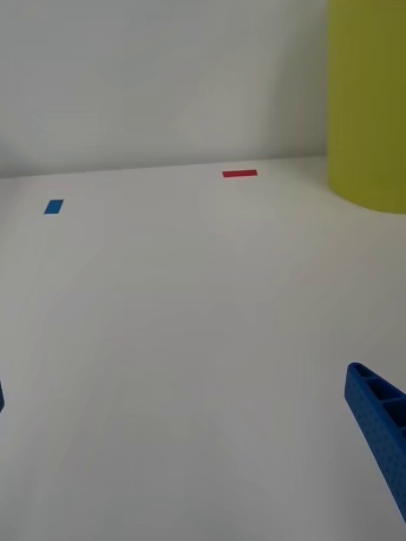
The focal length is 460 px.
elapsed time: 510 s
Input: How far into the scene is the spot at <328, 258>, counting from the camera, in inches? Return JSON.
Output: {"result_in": 17.9}
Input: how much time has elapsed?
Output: 510 seconds have elapsed.
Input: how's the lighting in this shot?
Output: it's soft and fairly even, with a bit of gentle shading on the white surface.
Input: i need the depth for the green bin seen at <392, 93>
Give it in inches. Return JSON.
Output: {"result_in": 17.3}
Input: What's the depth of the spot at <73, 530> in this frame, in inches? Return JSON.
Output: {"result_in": 10.0}
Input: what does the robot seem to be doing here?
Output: it's hard to say, since the gripper is open over an empty stretch of white surface and isn't holding anything visible.
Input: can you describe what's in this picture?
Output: it's a plain white surface up against a white wall, with a small blue mark on the left and a red strip near the back. a big yellow-green rounded object stands at the upper right. blue gripper fingers poke in at the left and right edges.
